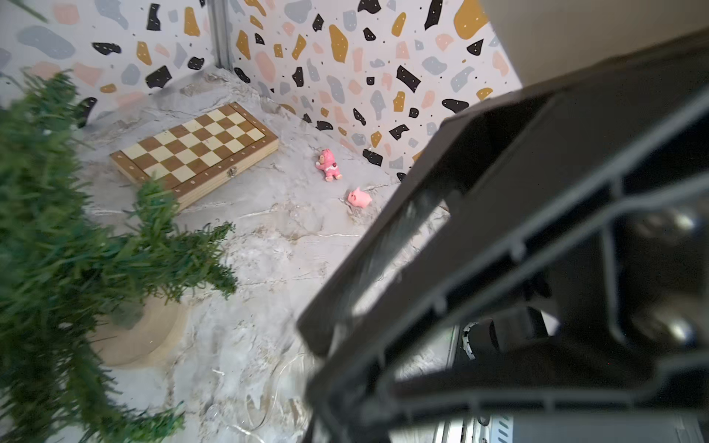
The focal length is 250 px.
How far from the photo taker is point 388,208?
8.2 centimetres

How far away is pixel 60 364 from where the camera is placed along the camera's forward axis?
16.3cm

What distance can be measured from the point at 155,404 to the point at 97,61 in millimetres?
522

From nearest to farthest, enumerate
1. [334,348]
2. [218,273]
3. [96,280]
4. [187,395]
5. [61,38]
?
[334,348] < [96,280] < [218,273] < [187,395] < [61,38]

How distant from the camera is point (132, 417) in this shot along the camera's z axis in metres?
0.175

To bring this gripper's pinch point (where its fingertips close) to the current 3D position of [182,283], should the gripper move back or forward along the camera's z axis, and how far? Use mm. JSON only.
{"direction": "forward", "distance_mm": 69}

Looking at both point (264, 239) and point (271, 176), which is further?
point (271, 176)

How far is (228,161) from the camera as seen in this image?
0.444 m

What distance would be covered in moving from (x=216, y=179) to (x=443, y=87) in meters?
0.450

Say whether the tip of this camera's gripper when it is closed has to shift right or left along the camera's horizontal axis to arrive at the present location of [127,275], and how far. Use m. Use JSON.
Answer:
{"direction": "left", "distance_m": 0.136}

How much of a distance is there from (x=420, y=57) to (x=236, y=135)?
14.68 inches

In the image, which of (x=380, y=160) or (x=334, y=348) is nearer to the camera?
(x=334, y=348)

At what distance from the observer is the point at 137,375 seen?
29.1cm

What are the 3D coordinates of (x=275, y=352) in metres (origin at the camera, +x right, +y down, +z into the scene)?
(-0.104, 0.159, 0.348)

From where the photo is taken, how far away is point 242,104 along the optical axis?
0.565m

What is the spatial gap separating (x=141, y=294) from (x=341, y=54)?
529 mm

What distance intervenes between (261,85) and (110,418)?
0.656 metres

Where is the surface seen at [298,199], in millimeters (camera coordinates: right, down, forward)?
(-101, -55, 485)

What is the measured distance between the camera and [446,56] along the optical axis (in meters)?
0.447

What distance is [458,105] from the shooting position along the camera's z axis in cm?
49.1

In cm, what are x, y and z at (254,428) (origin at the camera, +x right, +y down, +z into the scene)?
(-11.6, 22.5, 30.3)

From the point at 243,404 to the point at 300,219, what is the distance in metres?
0.274

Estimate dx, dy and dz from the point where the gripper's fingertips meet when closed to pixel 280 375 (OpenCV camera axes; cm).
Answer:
(-9.5, 13.3, 24.1)

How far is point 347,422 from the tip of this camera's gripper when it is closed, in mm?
34

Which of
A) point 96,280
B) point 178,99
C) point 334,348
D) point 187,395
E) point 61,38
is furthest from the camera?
point 178,99

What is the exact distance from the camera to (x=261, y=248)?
414 millimetres
